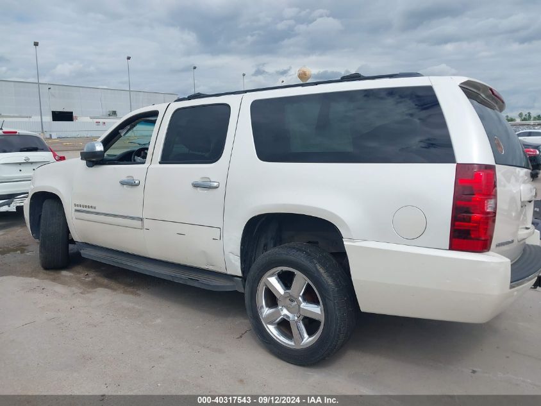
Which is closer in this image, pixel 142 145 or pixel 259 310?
pixel 259 310

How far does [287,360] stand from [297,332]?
0.22 metres

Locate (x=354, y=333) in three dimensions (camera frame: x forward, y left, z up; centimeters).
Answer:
(364, -70, -108)

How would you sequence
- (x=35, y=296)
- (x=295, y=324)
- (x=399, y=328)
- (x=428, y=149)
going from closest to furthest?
1. (x=428, y=149)
2. (x=295, y=324)
3. (x=399, y=328)
4. (x=35, y=296)

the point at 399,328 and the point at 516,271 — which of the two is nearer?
the point at 516,271

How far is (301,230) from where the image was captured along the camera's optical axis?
3426 millimetres

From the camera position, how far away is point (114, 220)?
4.32 meters

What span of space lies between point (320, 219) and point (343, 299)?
1.96ft

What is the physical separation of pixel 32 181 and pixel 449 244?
16.0 feet

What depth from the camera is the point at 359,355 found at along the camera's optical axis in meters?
3.28

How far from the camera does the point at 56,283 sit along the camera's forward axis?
15.9 feet

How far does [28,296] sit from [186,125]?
7.90ft

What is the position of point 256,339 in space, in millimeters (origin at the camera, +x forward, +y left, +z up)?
(3555, 111, -1103)

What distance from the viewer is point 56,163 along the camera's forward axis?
5.08 meters

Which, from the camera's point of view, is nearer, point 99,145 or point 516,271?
point 516,271

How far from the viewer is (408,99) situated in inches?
109

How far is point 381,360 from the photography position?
321 centimetres

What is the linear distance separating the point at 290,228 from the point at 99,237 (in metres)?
2.23

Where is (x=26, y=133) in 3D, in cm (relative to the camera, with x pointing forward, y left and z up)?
(837, 464, 133)

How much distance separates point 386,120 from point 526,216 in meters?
1.32

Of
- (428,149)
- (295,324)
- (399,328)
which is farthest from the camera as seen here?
(399,328)

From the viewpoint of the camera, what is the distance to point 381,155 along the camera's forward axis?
2761 mm

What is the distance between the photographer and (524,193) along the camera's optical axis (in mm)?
2983
